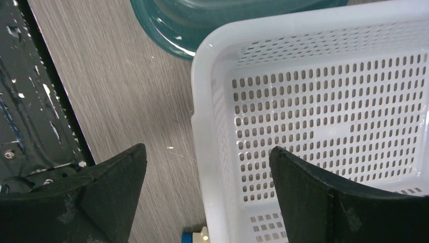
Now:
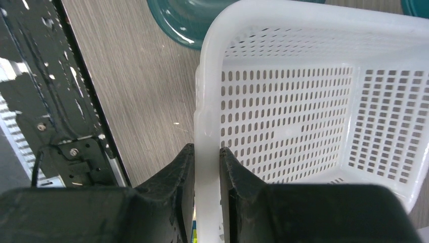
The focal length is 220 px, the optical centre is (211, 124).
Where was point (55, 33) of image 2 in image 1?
[24, 44]
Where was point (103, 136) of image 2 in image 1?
[84, 164]
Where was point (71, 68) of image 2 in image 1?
[44, 85]
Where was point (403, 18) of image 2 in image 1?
out of view
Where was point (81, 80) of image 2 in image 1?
[56, 99]
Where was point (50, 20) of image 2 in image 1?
[17, 29]
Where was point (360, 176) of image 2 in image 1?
hidden
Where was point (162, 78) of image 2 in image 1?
[152, 95]
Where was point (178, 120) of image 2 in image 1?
[173, 144]
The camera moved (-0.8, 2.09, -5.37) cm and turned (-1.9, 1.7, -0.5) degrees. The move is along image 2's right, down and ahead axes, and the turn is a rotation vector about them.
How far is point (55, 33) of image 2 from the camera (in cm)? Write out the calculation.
In image 1: (24, 44)
Lens distortion: small
Without the rotation = (24, 44) rotated by (1.9, -1.7, 0.5) degrees = (11, 32)
Parallax in x = 11 - 55 = -44 px
Pixels from centre = 11 - 211 = -200 px
Depth = (focal length · move right - pixels from centre · move ahead) / parallax = (220 · (-0.8) - (-200) · (-5.37)) / (-44) = (-176 - 1074) / (-44) = -1250 / (-44) = 28.4 cm
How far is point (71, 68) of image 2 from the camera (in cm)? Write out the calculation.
In image 1: (44, 85)
Lens distortion: small
Without the rotation = (44, 85) rotated by (1.9, -1.7, 0.5) degrees = (33, 75)
Parallax in x = 33 - 71 = -38 px
Pixels from centre = 33 - 211 = -178 px
Depth = (focal length · move right - pixels from centre · move ahead) / parallax = (220 · (-0.8) - (-178) · (-5.37)) / (-38) = (-176 - 955.86) / (-38) = -1131.86 / (-38) = 29.8 cm
